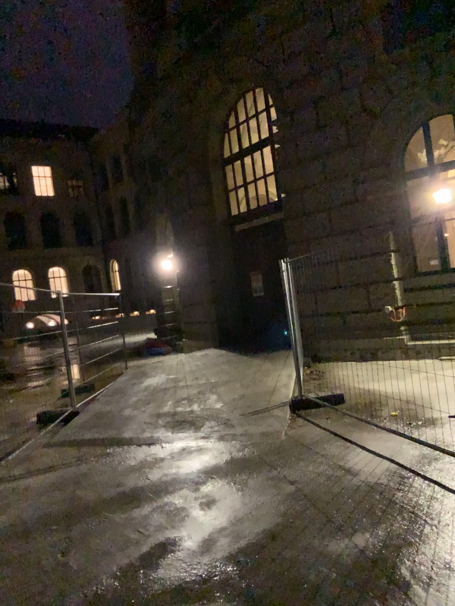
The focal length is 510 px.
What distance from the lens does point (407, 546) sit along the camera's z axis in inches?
110

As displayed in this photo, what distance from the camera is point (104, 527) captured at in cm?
344

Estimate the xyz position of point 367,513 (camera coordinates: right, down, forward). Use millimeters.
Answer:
(894, 1381, 3211)

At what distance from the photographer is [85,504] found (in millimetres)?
3920

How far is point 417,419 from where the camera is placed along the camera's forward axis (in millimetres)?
4281

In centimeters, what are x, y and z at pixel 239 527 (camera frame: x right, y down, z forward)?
(8, 146, 319)

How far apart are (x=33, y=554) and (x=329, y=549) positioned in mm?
1834

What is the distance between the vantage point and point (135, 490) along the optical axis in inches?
161

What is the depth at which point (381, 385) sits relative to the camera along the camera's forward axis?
4652mm

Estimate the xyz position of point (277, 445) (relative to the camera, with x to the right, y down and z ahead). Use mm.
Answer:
(490, 1435, 4875)

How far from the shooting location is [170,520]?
11.2 ft

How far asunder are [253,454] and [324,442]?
2.24ft

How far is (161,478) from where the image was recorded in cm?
431

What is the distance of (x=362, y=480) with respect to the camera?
375 cm
